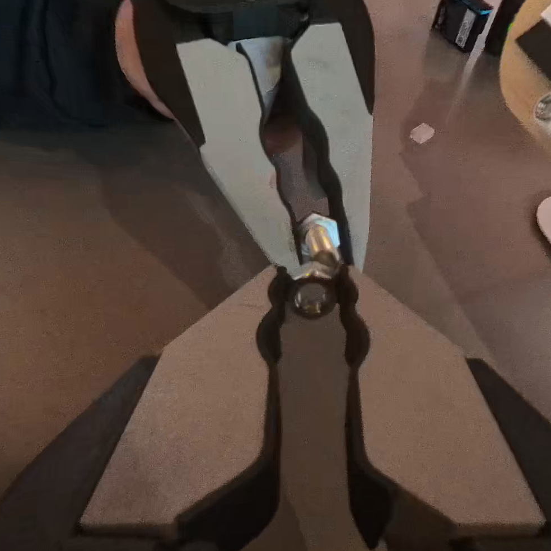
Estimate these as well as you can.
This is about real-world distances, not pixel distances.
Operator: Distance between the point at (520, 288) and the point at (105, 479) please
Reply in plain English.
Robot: That's roughly 25.5 cm.
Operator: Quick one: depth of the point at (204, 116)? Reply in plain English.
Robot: Around 17.6 cm.
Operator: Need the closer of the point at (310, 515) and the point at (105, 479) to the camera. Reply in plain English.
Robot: The point at (105, 479), I think.
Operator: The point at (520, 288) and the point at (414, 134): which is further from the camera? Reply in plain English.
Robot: The point at (414, 134) is the more distant one.
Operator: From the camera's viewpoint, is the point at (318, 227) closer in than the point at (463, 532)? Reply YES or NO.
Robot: NO
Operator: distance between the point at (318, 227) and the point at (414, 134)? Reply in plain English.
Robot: That's roughly 20.6 cm.
